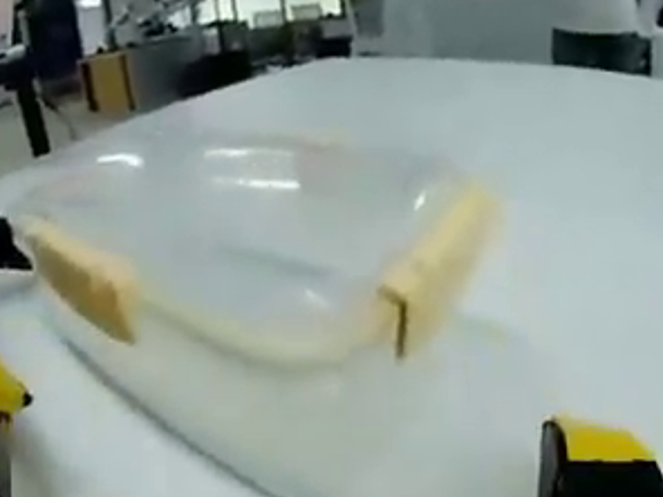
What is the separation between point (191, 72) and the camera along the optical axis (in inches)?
182.41

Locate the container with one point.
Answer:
(256, 254)

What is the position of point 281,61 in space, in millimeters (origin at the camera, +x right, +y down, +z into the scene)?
(-500, -1981, 4761)

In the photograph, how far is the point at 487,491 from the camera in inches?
5.03

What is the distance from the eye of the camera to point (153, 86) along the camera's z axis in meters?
4.479

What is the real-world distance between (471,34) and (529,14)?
18.0 cm

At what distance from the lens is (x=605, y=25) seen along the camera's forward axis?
1720 millimetres

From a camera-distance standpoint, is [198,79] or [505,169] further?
[198,79]

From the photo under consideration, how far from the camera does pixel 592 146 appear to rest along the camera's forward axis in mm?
381

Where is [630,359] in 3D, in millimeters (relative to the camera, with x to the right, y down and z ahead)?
(124, 47, 165)

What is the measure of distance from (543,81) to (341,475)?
27.31 inches

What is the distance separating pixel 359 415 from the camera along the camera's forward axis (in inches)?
6.35

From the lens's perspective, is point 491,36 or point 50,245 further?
point 491,36

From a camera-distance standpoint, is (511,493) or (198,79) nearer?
(511,493)

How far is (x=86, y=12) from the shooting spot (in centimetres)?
487.1

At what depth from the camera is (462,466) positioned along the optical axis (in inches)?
5.42

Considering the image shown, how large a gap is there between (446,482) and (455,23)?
1237 mm

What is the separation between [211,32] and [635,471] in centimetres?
539.5
